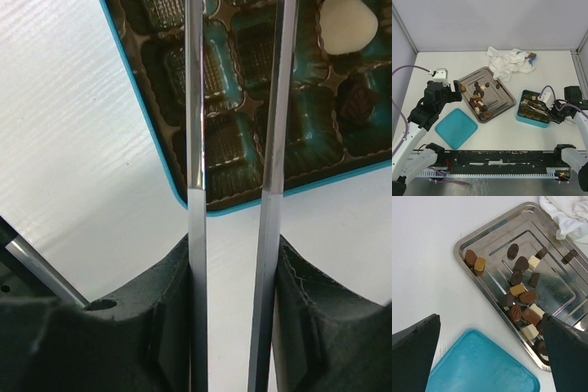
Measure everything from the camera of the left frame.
Query: How far must the fingertips go to be at the box at x=383, y=159? Measure in centimetres.
Result: ~9.3 centimetres
